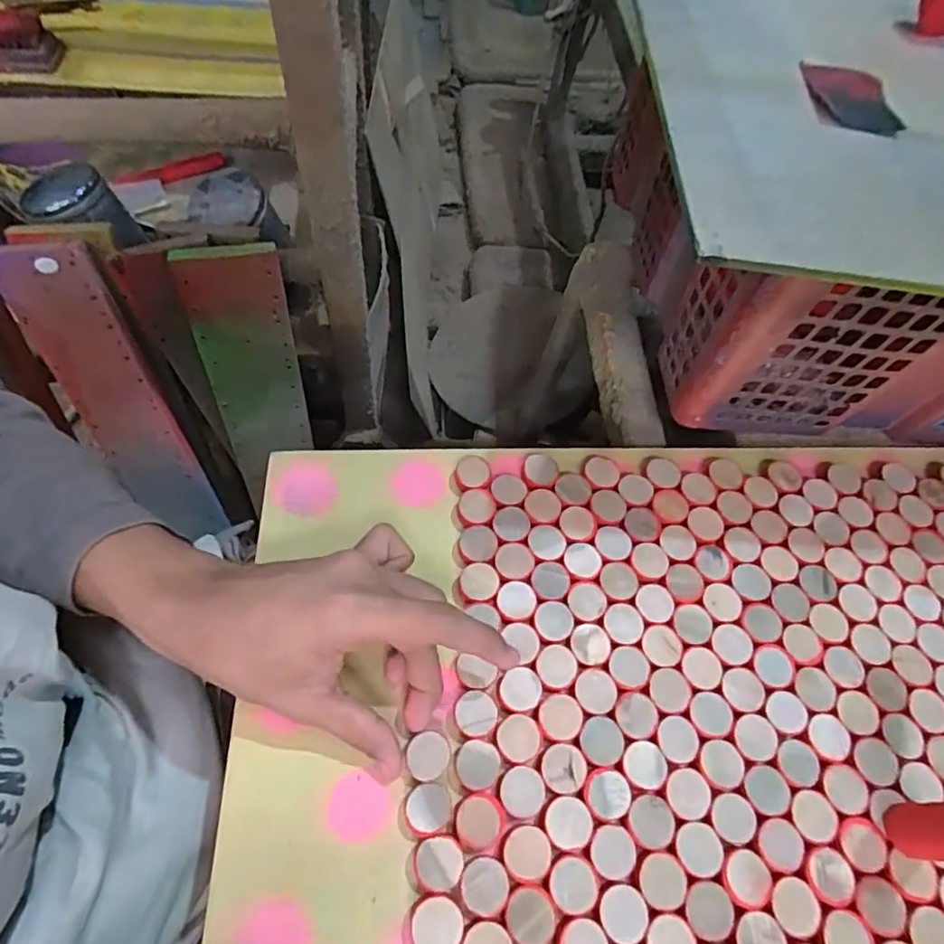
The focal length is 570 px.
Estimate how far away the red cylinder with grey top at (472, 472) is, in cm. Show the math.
Endpoints: (454, 473), (490, 472)
Actual size ≈ 2.3 cm
Size in pixels = √((490 - 454)² + (473 - 472)²) = 36 px
Distance from the camera = focal length · actual size / size in pixels = 570 · 2.3 / 36 = 36.4 cm
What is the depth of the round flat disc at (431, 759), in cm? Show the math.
Endpoints: (428, 730), (428, 782)
Actual size ≈ 2.5 cm
Size in pixels = 782 - 730 = 52 px
Distance from the camera = focal length · actual size / size in pixels = 570 · 2.5 / 52 = 27.4 cm
